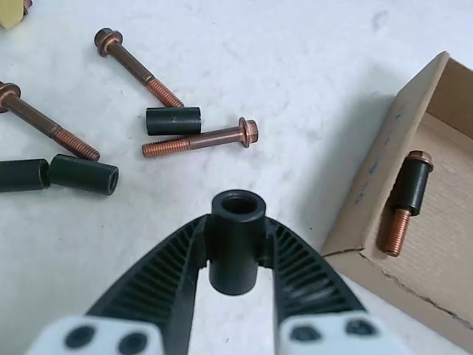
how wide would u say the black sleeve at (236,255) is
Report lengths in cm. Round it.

2 centimeters

